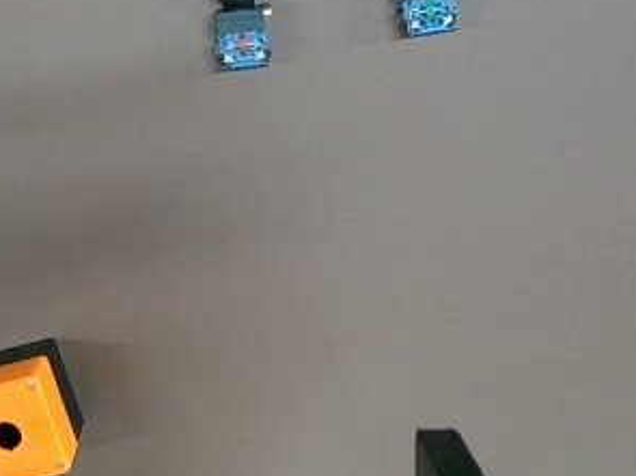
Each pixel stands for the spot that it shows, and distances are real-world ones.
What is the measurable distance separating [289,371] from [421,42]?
267mm

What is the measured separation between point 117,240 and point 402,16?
0.856 feet

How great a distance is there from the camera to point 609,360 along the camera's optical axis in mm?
677

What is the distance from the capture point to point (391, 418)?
0.68 metres

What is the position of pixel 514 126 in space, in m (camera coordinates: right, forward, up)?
(0.139, 0.611, 0.081)

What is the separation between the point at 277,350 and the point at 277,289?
0.05 m

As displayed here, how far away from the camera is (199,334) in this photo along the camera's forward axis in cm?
63.9

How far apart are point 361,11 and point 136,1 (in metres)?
0.16

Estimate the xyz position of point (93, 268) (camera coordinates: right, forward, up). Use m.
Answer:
(-0.167, 0.614, -0.023)

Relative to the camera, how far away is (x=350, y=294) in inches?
25.20

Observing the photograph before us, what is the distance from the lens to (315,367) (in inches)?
25.84

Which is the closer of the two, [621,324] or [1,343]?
[1,343]

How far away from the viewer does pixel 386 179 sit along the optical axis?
0.61m

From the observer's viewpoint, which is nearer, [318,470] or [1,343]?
[1,343]

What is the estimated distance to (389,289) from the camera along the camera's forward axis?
2.105 feet

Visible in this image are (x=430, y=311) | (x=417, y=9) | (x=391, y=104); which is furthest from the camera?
(x=430, y=311)

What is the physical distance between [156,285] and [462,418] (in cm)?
26.0

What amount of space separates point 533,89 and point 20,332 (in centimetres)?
41.8

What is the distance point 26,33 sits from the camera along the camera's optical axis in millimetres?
555

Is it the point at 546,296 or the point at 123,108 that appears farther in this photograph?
the point at 546,296

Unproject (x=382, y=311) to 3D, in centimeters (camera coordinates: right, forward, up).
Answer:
(4.7, 64.7, -5.4)

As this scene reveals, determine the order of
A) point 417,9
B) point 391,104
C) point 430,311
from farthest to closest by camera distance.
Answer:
point 430,311 → point 391,104 → point 417,9

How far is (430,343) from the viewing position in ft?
2.16
